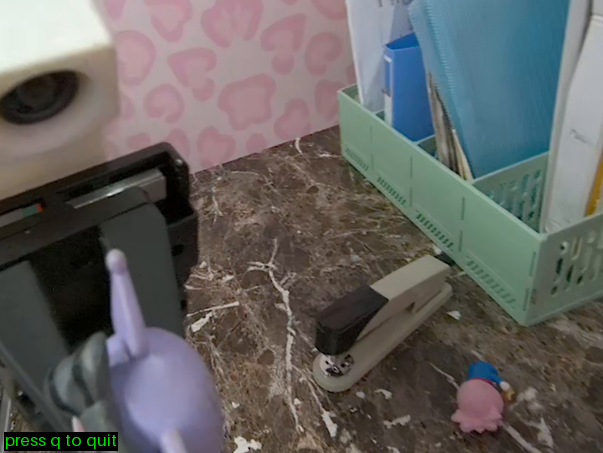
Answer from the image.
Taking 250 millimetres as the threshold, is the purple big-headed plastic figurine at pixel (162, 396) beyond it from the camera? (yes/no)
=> no
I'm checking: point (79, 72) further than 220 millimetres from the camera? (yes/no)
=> no
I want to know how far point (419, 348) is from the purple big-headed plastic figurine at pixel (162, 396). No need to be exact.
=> approx. 381 millimetres
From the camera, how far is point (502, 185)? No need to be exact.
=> approx. 490 millimetres
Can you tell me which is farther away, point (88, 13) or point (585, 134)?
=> point (585, 134)
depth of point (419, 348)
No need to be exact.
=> approx. 458 millimetres
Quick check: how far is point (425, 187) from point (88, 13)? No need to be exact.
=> approx. 468 millimetres
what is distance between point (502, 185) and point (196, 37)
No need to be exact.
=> approx. 423 millimetres
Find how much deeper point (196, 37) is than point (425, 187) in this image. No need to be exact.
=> approx. 144 millimetres
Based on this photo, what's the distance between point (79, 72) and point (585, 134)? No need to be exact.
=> approx. 446 millimetres
